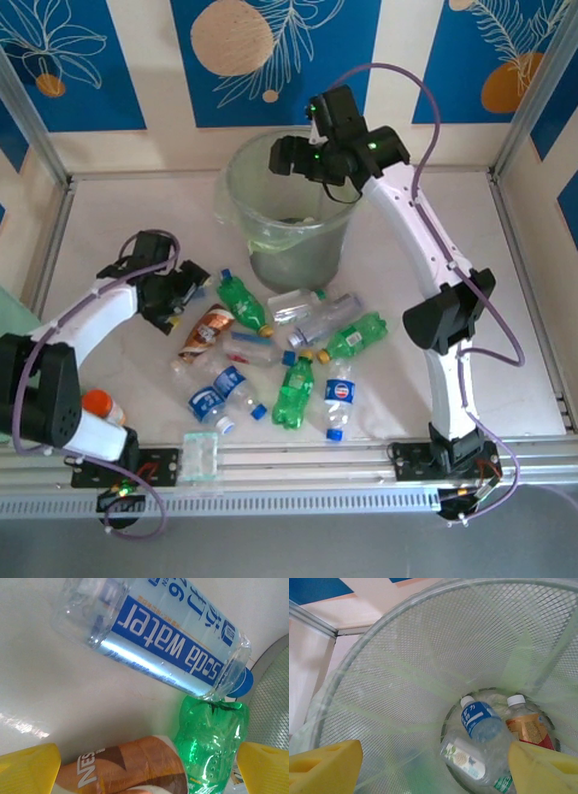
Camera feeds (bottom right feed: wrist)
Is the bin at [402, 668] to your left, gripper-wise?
Yes
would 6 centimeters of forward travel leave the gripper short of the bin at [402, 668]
Yes
